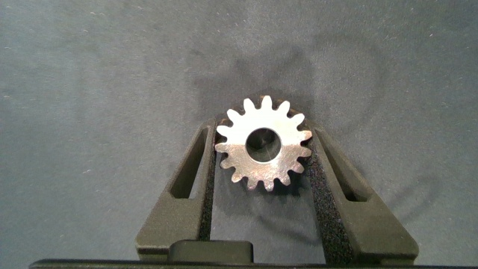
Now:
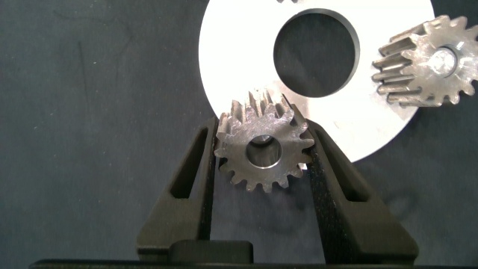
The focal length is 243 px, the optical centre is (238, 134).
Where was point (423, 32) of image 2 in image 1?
out of view
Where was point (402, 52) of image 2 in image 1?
out of view
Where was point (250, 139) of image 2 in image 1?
moved
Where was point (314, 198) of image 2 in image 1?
on the gripper
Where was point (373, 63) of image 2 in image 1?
out of view
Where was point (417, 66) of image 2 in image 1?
out of view
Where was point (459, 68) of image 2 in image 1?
out of view
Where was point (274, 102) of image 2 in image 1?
moved
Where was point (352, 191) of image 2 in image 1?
on the gripper
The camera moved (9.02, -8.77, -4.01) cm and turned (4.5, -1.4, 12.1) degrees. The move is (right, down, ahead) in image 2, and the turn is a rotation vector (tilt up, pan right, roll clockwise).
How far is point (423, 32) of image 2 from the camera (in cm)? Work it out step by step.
In image 1: out of view, so can't triangulate
Estimated depth ≈ 11.2 cm
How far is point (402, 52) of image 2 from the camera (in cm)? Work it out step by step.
In image 1: out of view, so can't triangulate
Estimated depth ≈ 11.5 cm
